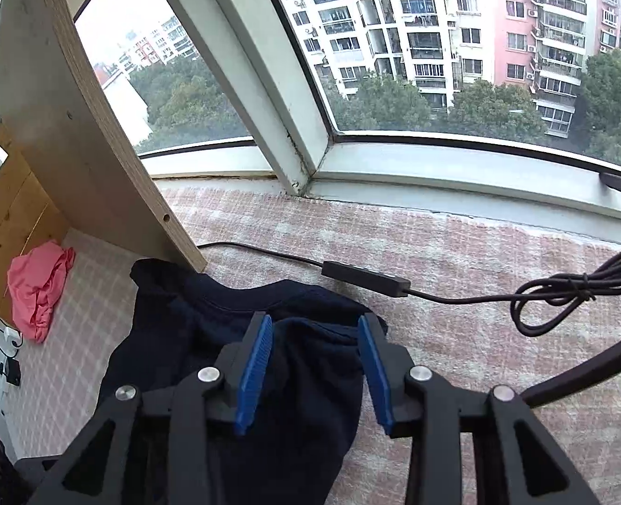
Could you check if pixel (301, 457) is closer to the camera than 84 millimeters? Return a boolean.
false

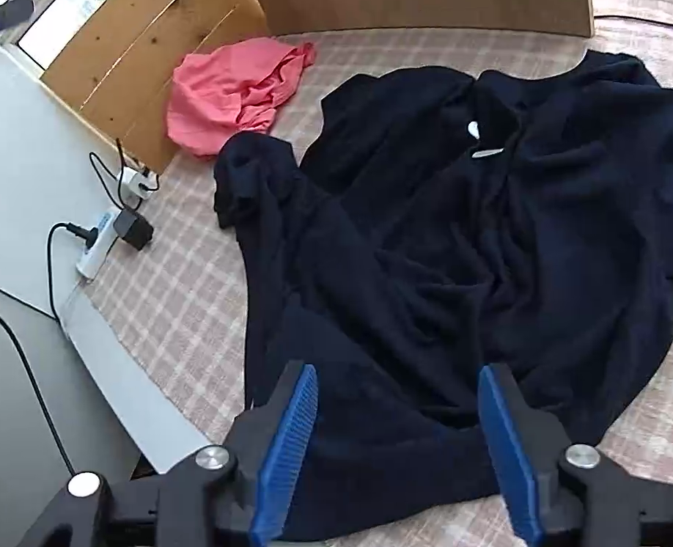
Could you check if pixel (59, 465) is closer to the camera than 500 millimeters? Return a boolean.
false

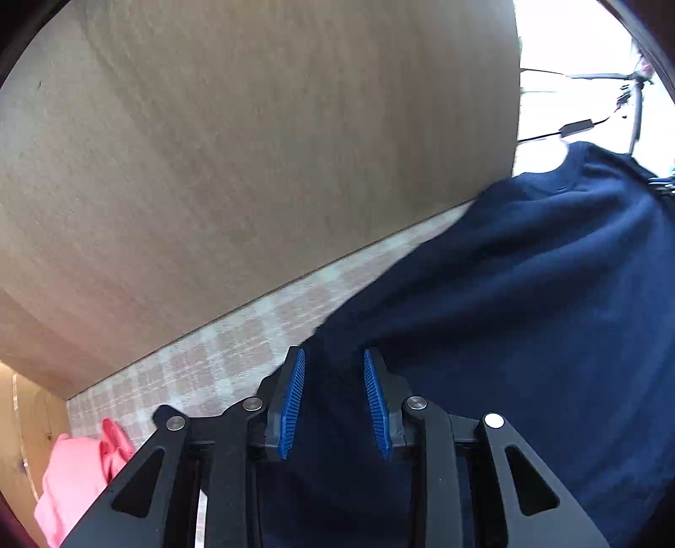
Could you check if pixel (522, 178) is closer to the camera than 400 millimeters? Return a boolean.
true

